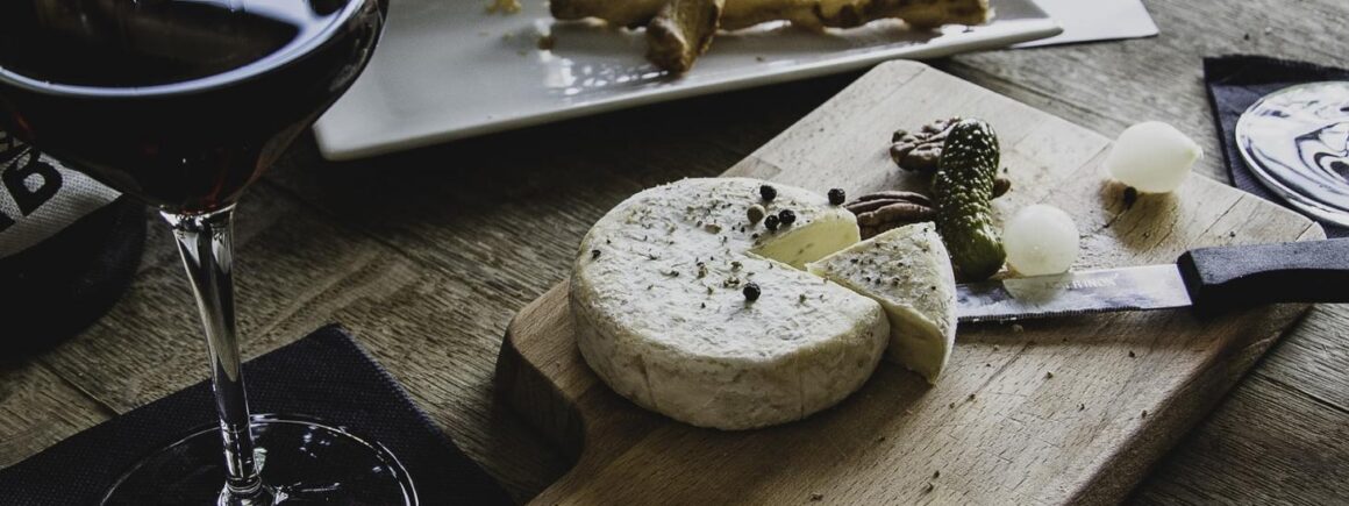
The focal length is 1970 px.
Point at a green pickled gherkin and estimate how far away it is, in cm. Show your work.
Position in the image: (969, 199)
Opposite edges: (966, 119), (972, 279)
Apparent span = sqrt((972 - 966)**2 + (279 - 119)**2) = 160 px
Physical span ~ 5.5 cm
Depth = focal length * physical span / apparent span = 1970 * 5.5 / 160 = 67.7 cm
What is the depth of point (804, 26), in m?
0.806
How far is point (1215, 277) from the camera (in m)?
0.638
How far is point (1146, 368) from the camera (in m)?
0.628
